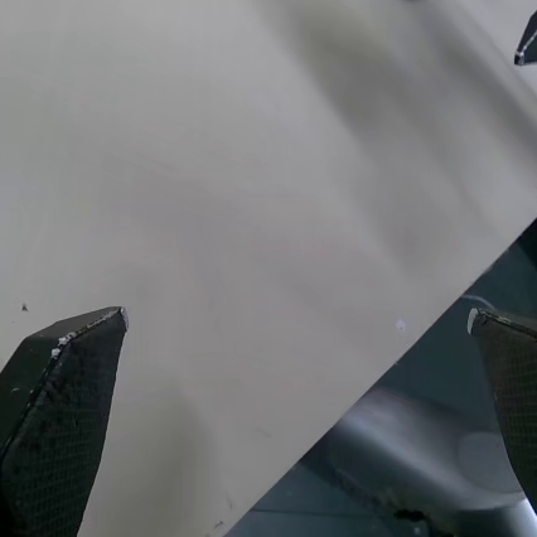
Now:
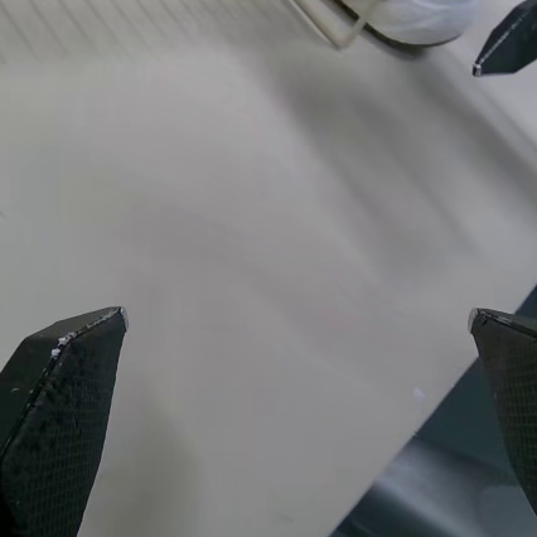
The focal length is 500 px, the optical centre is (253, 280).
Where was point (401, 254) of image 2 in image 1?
[390, 187]
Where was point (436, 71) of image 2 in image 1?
[437, 10]
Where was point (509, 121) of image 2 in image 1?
[508, 68]
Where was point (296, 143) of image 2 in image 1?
[289, 70]
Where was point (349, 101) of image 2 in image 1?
[346, 34]
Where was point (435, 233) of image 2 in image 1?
[426, 171]
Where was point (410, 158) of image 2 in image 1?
[404, 95]
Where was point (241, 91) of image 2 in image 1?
[234, 14]
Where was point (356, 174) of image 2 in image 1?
[348, 106]
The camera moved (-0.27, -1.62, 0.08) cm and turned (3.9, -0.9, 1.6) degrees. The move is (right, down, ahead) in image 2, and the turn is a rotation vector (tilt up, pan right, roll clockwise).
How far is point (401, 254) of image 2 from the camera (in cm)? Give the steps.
Same point in image 1: (390, 187)
Lens distortion: small
Corrected for the turn = (390, 187) rotated by (-3.9, 0.9, -1.6) degrees = (395, 218)
Disparity in y = 218 - 254 = -36 px
Pixels from centre = 218 - 280 = -62 px
Depth = (focal length · move down - pixels from centre · move ahead) / disparity = (500 · (-1.62) - (-62) · 0.08) / (-36) = (-810 - (-4.96)) / (-36) = -805.04 / (-36) = 22.4 cm
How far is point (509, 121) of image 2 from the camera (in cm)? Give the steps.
Same point in image 1: (508, 68)
Lens distortion: small
Corrected for the turn = (508, 68) rotated by (-3.9, 0.9, -1.6) degrees = (506, 99)
Disparity in y = 99 - 121 = -22 px
Pixels from centre = 99 - 280 = -181 px
Depth = (focal length · move down - pixels from centre · move ahead) / disparity = (500 · (-1.62) - (-181) · 0.08) / (-22) = (-810 - (-14.48)) / (-22) = -795.52 / (-22) = 36.2 cm
